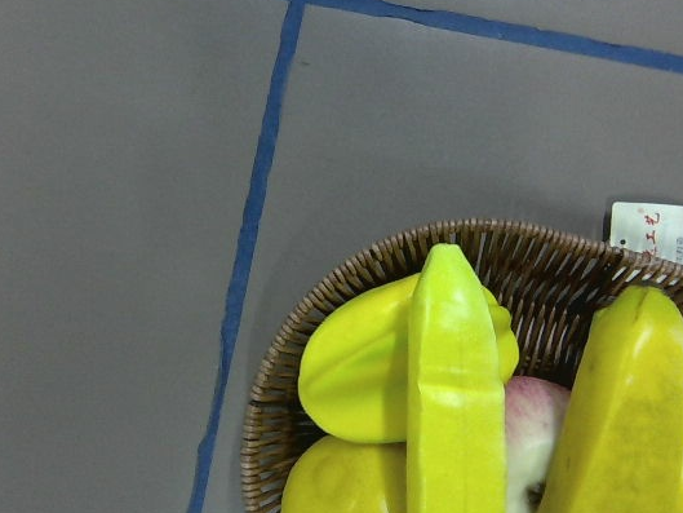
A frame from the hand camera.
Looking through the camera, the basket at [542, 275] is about 30.6 cm away.
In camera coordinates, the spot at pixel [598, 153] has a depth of 33.0 cm.
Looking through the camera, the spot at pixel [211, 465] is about 32.9 cm away.
